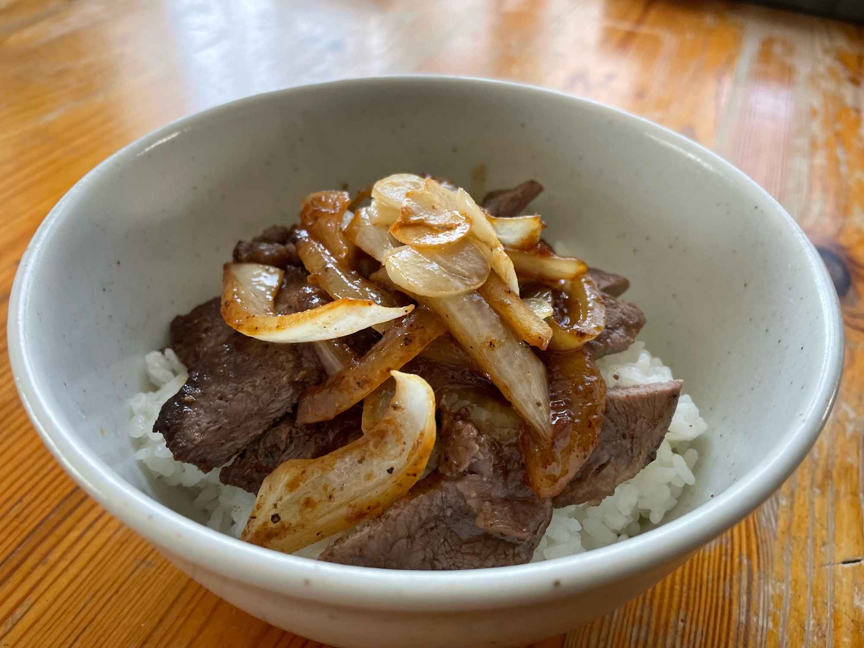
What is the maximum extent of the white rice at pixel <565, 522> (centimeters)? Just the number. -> 12.9
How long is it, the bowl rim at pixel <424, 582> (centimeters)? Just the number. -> 12.8
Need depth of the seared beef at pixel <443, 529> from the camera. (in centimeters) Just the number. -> 19.1
